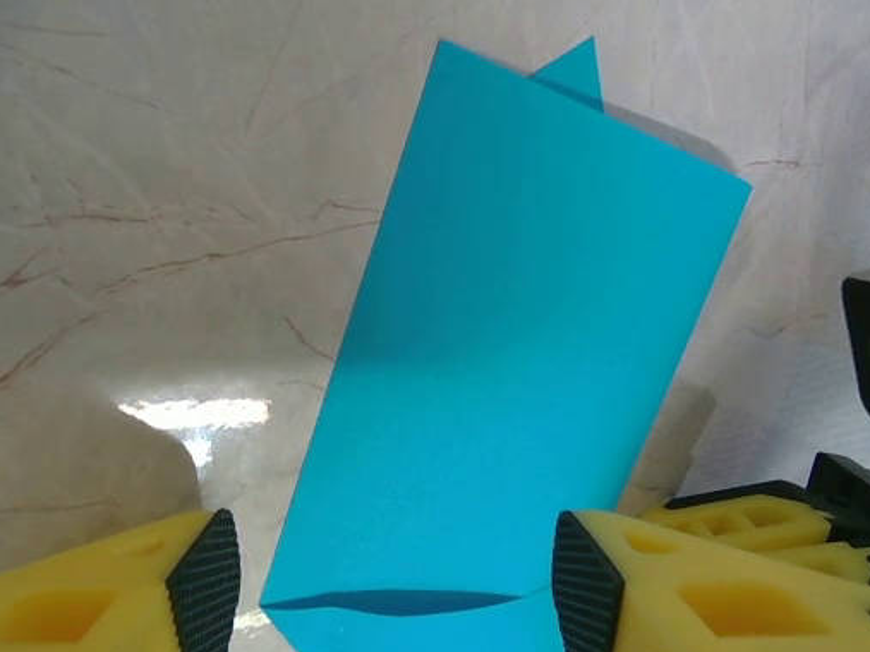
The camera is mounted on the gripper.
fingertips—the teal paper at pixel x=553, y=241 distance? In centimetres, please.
6.0

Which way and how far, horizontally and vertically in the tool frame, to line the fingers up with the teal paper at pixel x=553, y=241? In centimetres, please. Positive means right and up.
[2.9, 2.7]

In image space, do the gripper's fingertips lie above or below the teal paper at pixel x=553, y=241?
below

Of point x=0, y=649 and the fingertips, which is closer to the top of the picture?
the fingertips

